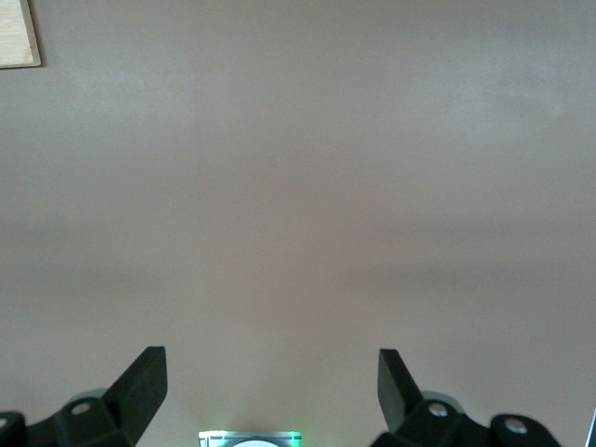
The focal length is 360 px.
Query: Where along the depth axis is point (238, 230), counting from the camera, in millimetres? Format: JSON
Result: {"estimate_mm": 594}
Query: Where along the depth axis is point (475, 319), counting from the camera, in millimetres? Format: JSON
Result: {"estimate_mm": 647}
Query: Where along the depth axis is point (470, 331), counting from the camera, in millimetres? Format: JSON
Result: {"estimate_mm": 652}
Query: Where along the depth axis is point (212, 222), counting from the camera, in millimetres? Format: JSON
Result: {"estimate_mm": 590}
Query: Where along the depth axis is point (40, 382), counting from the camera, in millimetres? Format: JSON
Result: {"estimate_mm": 656}
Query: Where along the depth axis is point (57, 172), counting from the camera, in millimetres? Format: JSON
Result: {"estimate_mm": 563}
